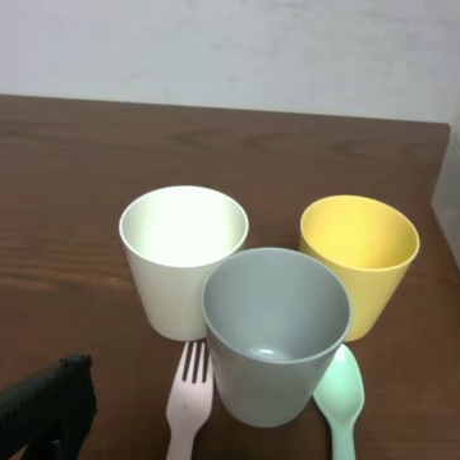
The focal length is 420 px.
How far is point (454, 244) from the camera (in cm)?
38.6
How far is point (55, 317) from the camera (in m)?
0.285
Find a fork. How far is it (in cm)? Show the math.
Location: (191, 394)
Edge pixels: (170, 397), (211, 406)
Size in pixels = √((211 − 170)² + (406 − 397)²) = 42 px
Actual size ≈ 2.5 cm
Distance = focal length × actual size / size in pixels = 420 × 2.5 / 42 = 25.0 cm
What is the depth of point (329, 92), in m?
0.591
